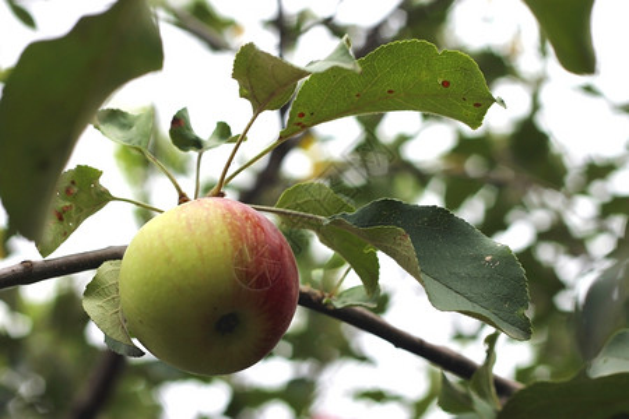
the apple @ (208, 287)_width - 6cm
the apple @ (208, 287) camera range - 41cm
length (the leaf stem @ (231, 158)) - 4cm
